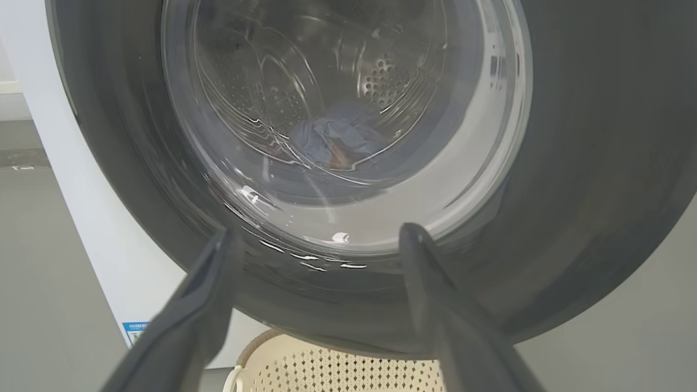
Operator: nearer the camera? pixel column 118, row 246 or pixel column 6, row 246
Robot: Pixel column 118, row 246
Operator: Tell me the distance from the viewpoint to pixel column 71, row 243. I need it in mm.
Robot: Around 782 mm
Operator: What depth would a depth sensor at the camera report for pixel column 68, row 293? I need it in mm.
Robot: Around 692 mm
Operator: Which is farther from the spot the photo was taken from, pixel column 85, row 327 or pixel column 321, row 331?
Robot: Pixel column 85, row 327
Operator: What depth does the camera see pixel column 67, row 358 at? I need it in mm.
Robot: Around 591 mm
